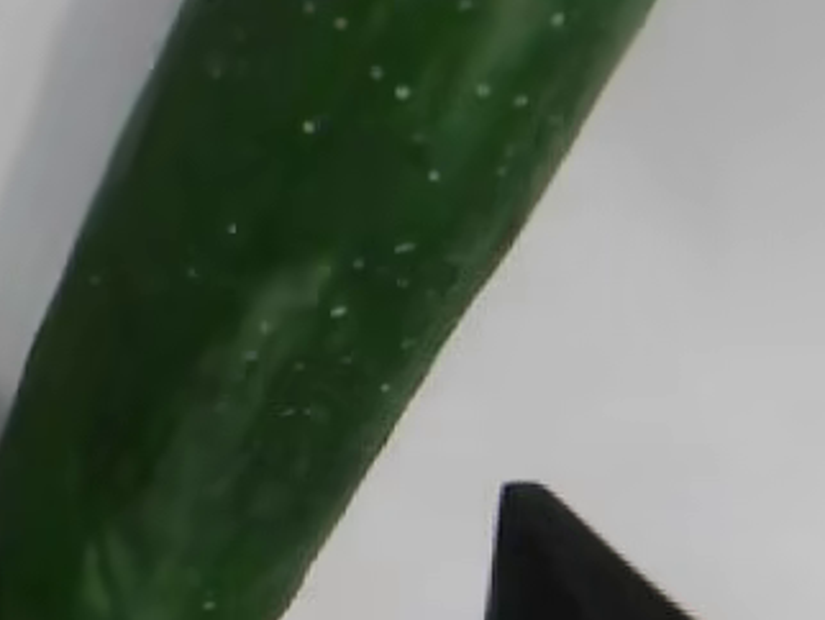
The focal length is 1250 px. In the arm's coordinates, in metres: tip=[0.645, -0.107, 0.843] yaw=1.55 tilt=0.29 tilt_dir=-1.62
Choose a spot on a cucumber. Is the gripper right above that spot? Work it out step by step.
Cucumber: pixel (339, 229)
Where the gripper would land: (276, 470)
Offset right in the image ~ 0.006 m
Offset up in the image ~ 0.028 m
Image right, in the arm's axes = (cos(yaw), sin(yaw)) = (cos(1.55), sin(1.55)) = (0.021, 1.000)
Image up, in the arm's axes = (-sin(yaw), cos(yaw)) = (-1.000, 0.021)
Move = offset right * image right + offset up * image up = 0.006 * (0.021, 1.000) + 0.028 * (-1.000, 0.021) = (-0.028, 0.007) m
New position = tip + move = (0.645, -0.107) + (-0.028, 0.007) = (0.617, -0.100) m
Length of the move = sqrt((-0.028)**2 + 0.007**2) = 0.029 m
Lined up (within 0.02 m)? 0.029 >= 0.02, so no
